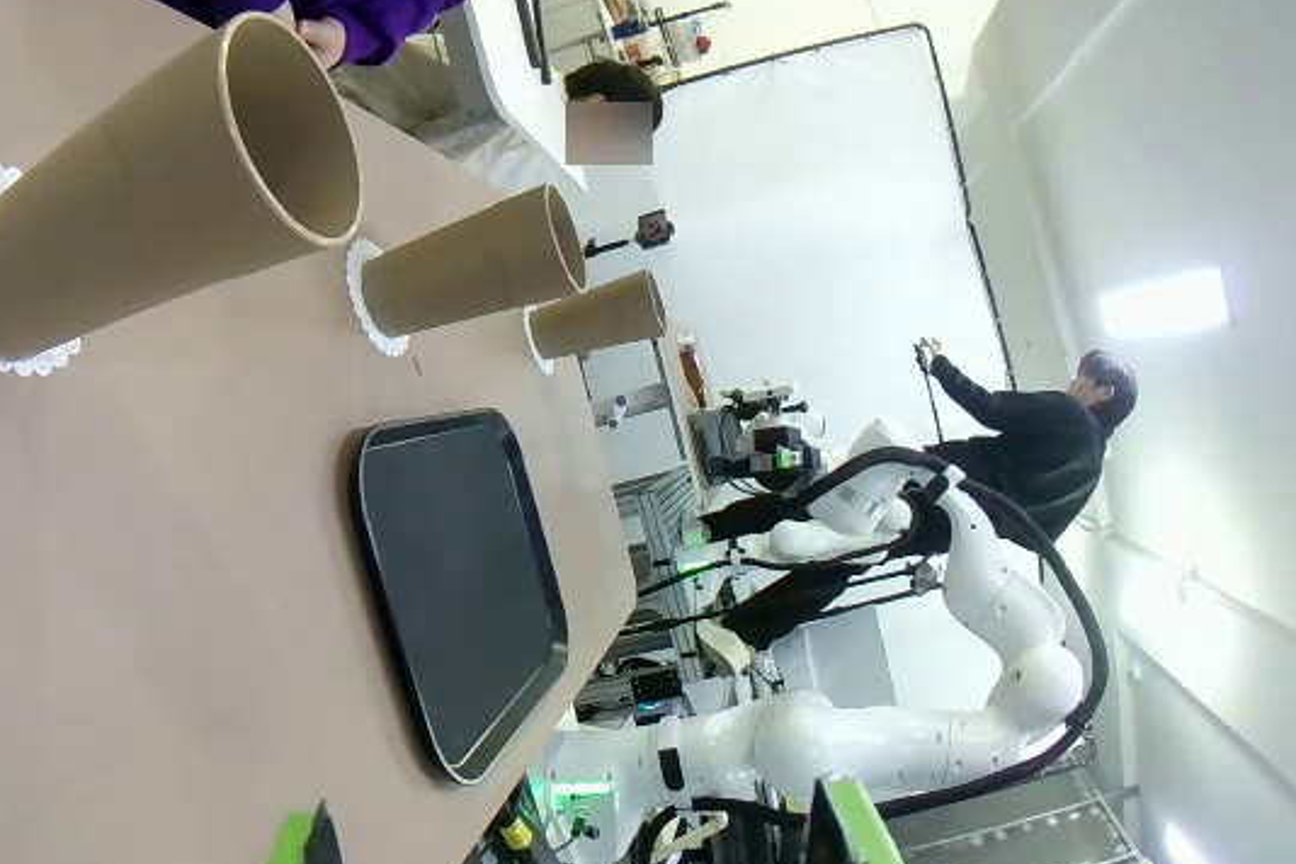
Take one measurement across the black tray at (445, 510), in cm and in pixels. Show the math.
True size ≈ 26.2 cm
Edges: (419, 420), (509, 740)
Size in the image = sqrt((509 - 419)^2 + (740 - 420)^2) = 332 px
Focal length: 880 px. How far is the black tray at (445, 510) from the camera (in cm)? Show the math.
Distance from the camera = focal length * true size / size in the image = 880 * 26.2 / 332 = 69.4 cm
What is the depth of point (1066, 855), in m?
3.434
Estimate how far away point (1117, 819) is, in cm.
347.6
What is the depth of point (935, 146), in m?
3.174
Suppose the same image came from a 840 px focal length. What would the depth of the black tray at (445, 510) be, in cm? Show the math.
Distance from the camera = focal length * true size / size in the image = 840 * 26.2 / 332 = 66.3 cm
